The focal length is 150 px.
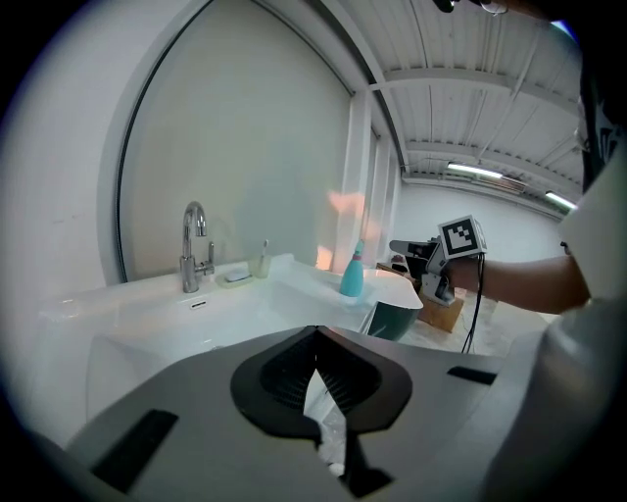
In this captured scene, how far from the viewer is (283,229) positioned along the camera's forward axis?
36.87 inches

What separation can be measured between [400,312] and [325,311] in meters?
0.505

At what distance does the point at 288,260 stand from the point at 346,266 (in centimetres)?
90.4

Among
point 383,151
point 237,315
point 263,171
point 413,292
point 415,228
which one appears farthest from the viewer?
point 415,228

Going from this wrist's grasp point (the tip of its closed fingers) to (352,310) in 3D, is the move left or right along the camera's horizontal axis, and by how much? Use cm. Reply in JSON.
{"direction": "right", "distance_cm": 10.7}

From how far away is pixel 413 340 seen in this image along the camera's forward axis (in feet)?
4.052

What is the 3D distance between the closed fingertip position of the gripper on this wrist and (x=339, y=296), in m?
0.417

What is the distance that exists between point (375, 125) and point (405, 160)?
5.177 ft

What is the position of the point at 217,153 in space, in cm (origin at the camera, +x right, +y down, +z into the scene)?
(-42.4, -43.0, 51.4)

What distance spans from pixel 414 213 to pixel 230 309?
15.490 ft

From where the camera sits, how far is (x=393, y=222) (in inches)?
127.26

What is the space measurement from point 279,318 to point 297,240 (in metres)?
0.624

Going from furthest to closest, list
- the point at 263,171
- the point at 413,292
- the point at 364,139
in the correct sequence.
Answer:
the point at 364,139 → the point at 413,292 → the point at 263,171

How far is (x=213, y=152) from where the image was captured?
495 millimetres

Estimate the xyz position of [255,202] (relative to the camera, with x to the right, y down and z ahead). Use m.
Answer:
(-0.312, -0.256, 0.730)

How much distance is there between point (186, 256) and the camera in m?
0.350

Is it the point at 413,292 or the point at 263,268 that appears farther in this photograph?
the point at 413,292

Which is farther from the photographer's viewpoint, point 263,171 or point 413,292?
point 413,292

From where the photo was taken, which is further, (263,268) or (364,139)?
(364,139)

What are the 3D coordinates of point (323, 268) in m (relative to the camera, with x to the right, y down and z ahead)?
(0.095, 0.175, 1.471)

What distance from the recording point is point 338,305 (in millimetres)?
455

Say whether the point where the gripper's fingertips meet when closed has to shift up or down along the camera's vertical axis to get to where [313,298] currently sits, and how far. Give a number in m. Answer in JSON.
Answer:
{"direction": "down", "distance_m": 0.112}

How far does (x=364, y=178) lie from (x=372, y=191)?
0.927 m

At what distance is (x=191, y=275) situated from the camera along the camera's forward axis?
36.3cm

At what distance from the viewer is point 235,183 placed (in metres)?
0.621

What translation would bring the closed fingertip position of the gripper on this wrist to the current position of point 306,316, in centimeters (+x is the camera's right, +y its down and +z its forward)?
(-3.7, 18.2, 39.5)

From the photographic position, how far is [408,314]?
0.715 metres
